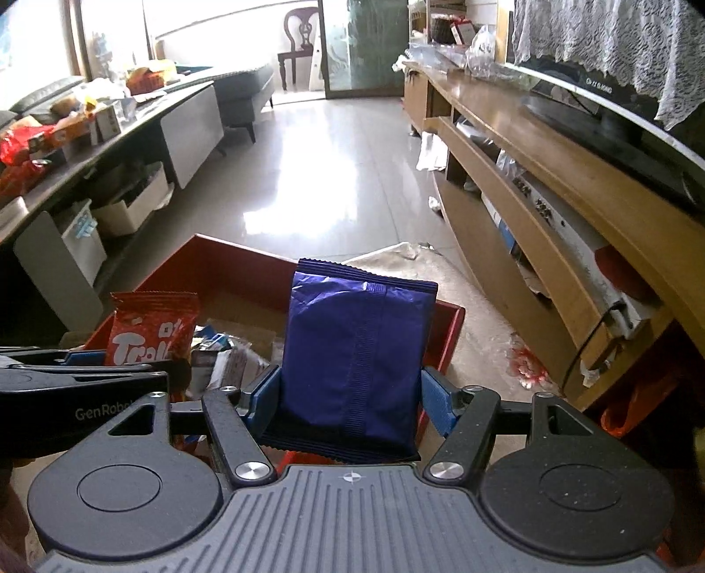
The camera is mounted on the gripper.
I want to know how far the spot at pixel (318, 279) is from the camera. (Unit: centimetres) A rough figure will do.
15 cm

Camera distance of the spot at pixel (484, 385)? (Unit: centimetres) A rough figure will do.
26 cm

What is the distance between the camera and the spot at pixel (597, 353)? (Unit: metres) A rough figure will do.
0.26 m

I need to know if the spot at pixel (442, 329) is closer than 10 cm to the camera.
no

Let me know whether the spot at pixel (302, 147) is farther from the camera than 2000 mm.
no

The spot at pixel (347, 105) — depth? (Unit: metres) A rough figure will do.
2.01 m

